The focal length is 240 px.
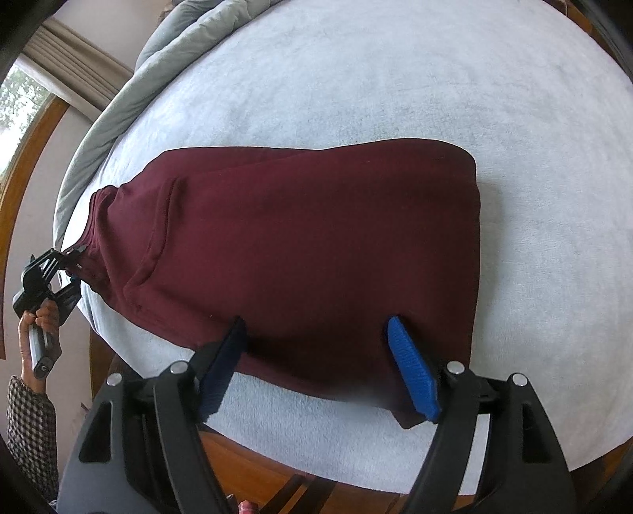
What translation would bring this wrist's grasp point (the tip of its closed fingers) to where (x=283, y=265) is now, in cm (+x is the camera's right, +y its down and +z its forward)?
(-2.2, -3.4, 2.0)

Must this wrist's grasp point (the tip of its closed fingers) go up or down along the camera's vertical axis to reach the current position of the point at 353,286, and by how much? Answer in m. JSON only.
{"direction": "up", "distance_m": 0.023}

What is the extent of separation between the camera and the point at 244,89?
0.305 metres

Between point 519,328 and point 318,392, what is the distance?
134 millimetres

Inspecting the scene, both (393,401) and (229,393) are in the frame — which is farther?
(229,393)

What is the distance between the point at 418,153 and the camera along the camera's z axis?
0.440ft

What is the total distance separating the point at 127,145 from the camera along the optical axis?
0.458 meters

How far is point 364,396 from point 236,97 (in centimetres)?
41.0

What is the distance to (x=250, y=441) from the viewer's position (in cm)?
15.8

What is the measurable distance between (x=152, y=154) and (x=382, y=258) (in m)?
0.469

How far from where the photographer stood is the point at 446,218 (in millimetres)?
125

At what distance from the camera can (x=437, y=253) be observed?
0.123 meters

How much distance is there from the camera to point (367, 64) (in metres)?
0.227

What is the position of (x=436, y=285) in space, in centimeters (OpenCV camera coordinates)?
(6.5, 1.3, 11.9)

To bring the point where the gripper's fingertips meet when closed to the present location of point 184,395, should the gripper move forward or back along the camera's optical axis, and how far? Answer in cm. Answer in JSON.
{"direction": "back", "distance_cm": 6.6}

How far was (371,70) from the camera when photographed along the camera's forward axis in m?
0.221

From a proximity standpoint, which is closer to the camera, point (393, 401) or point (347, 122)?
point (393, 401)

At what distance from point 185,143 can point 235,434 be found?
0.399 meters

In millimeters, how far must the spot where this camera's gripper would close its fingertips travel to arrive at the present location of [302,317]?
15

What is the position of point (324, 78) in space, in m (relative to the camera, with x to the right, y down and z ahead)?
(0.010, -0.231, 0.244)

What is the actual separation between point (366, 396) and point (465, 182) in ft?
0.461

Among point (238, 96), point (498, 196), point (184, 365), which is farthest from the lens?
point (238, 96)

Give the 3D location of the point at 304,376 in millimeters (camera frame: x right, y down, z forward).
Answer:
(-7, 69, 133)

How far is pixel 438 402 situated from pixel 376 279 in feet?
0.256

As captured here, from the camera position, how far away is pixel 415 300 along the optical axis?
0.397ft

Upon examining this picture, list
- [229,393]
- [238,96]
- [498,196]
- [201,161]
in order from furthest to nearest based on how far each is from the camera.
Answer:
[238,96] > [201,161] > [229,393] > [498,196]

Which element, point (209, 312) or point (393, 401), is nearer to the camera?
point (393, 401)
